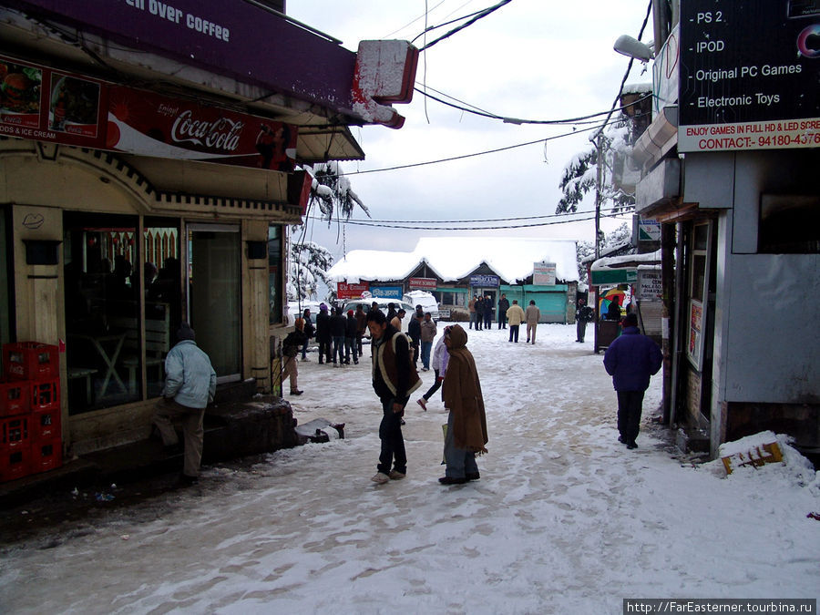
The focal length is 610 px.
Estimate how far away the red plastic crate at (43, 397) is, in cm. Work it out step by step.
Edge pixels: (42, 380), (42, 412)
True size ≈ 28.1 cm
Apparent size = 412 - 380 = 32 px
Distance from the camera = focal length × true size / apparent size = 610 × 28.1 / 32 = 535.7 cm
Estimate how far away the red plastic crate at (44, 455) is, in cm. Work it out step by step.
Edge pixels: (46, 439), (46, 471)
True size ≈ 29.3 cm
Apparent size = 471 - 439 = 32 px
Distance from the camera = focal length × true size / apparent size = 610 × 29.3 / 32 = 558.5 cm
